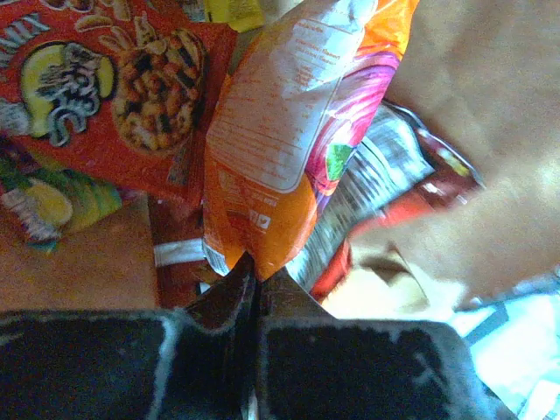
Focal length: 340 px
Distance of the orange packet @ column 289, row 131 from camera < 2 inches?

No.

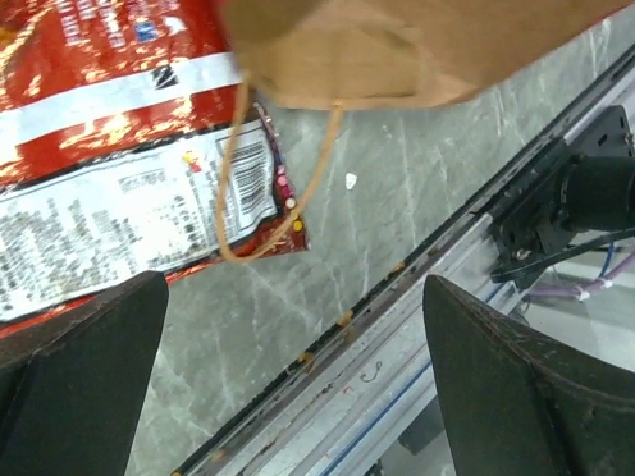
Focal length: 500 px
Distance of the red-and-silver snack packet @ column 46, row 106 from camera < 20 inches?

Yes.

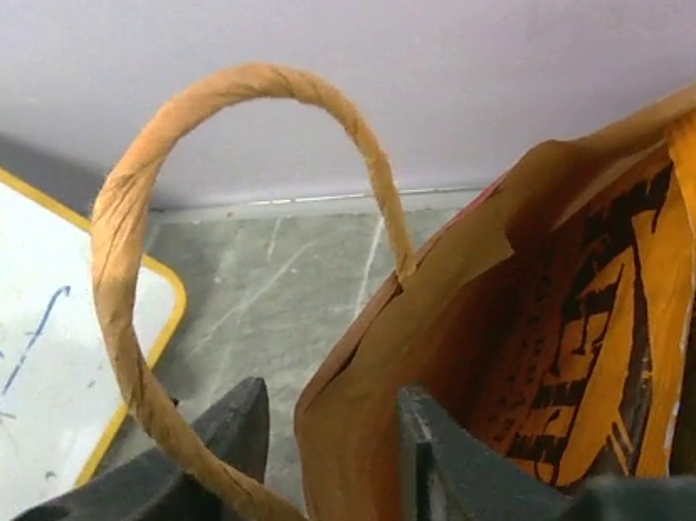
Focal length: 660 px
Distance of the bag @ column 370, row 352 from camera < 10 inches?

Yes.

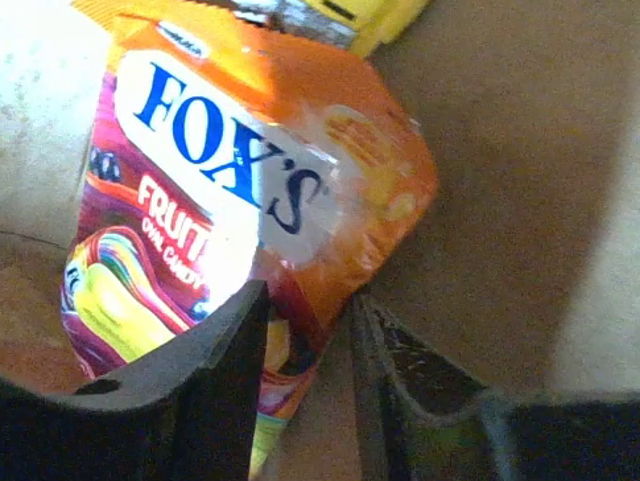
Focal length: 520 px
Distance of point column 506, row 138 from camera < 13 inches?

Yes.

